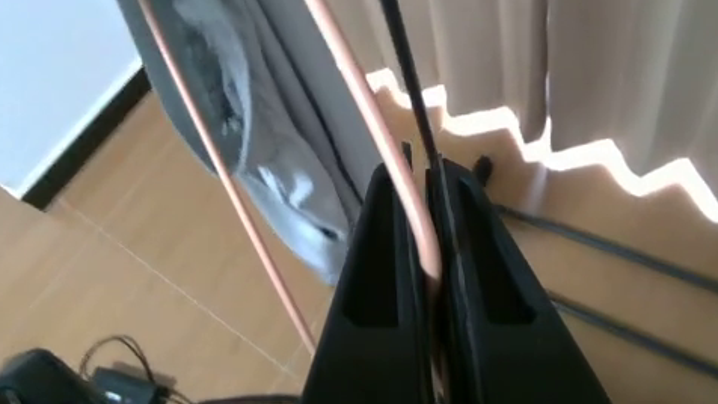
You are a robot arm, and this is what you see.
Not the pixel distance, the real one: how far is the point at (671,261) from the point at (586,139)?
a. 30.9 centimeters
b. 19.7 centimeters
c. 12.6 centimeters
a
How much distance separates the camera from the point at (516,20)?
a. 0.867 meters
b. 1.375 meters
a
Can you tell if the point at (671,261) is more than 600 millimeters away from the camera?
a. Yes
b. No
a
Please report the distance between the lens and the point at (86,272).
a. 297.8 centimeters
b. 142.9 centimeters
b
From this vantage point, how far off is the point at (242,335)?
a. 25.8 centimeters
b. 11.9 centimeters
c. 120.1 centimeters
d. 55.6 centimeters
c
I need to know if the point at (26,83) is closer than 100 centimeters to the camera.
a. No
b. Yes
a
